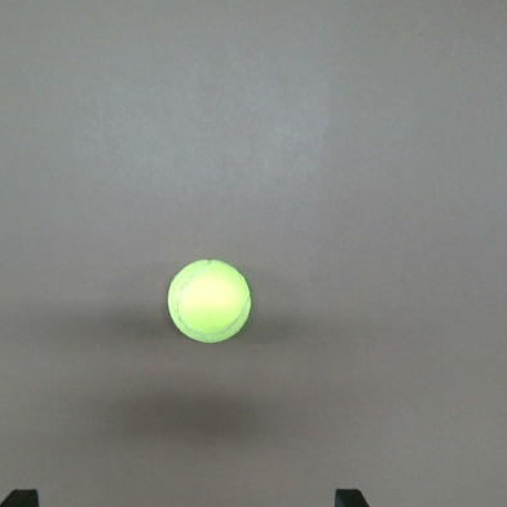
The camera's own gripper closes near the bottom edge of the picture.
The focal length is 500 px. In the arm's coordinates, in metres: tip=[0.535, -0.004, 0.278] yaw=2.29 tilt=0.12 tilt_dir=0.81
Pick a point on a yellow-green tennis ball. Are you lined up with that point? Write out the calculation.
Yellow-green tennis ball: pixel (208, 296)
Going straight down, the gripper lands at: (203, 329)
Offset right in the picture ≈ 0.004 m
Offset up in the picture ≈ 0.026 m
Picture right, in the arm's axes = (cos(yaw), sin(yaw)) = (cos(2.29), sin(2.29)) = (-0.659, 0.752)
Picture up, in the arm's axes = (-sin(yaw), cos(yaw)) = (-0.752, -0.659)
Move = offset right × picture right + offset up × picture up = 0.004 × (-0.659, 0.752) + 0.026 × (-0.752, -0.659) = (-0.022, -0.014) m
Target = tip + move = (0.535, -0.004) + (-0.022, -0.014) = (0.513, -0.018) m
Distance to move = √((-0.022)² + (-0.014)²) = 0.026 m
Lined up (within 0.02 m)? 0.026 ≥ 0.02, so no
